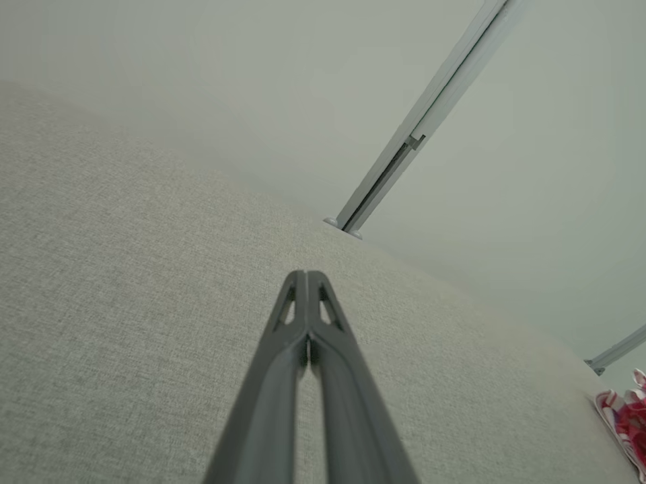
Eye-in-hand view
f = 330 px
**Question:** I want to know how far the surface at (x=230, y=90) is from the camera. In inches, please. Number only.
**Answer:** 26.2

**Question:** Which is nearer in depth, the surface at (x=304, y=234) or the surface at (x=263, y=130)?
**Answer:** surface at (x=304, y=234)

**Question:** Of the two, the surface at (x=9, y=229) and the surface at (x=610, y=298), which is closest to the camera?
**Answer:** surface at (x=9, y=229)

**Question:** Say whether the surface at (x=629, y=298) is located less than 25 inches from the camera that shot this.
**Answer:** nope

**Question:** Looking at this photo, what's the depth of the surface at (x=630, y=78)? In inches, please. Number only.
**Answer:** 26.8

**Question:** What distance is there between the surface at (x=304, y=234) and the surface at (x=610, y=298)? In inches, please. Number only.
**Answer:** 43.3

